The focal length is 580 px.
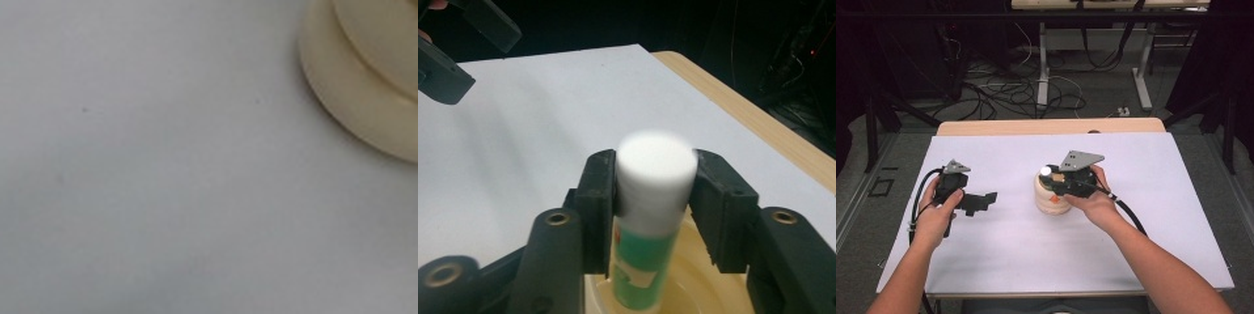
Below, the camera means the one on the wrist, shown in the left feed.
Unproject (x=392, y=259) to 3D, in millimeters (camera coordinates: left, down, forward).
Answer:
(-66, 38, 223)

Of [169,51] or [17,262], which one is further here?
[169,51]

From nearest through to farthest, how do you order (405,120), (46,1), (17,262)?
1. (17,262)
2. (405,120)
3. (46,1)

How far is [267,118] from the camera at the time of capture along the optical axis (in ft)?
0.797

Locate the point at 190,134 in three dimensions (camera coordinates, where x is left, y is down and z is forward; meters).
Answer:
(0.008, -0.009, 0.230)

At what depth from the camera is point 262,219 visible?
0.717 ft

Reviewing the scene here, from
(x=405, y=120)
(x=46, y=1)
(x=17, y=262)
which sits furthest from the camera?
(x=46, y=1)

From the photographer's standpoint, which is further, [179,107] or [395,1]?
[179,107]

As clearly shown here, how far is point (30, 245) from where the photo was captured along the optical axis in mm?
191

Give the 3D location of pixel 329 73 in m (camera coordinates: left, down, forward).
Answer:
(-0.045, -0.032, 0.235)

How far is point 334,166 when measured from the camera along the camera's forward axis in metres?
0.238

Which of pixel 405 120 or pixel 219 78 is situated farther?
pixel 219 78

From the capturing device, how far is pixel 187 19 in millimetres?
261

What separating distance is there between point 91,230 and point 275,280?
0.067 metres

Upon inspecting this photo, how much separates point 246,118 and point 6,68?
0.099m

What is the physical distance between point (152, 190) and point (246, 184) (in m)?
0.036

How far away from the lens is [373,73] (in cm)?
21.8

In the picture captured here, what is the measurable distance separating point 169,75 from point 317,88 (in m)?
0.060

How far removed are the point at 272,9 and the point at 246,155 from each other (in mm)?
82

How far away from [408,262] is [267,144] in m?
0.067

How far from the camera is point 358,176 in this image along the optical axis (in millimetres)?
238

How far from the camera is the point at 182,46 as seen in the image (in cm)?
25.2

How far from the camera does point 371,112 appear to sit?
0.227 meters
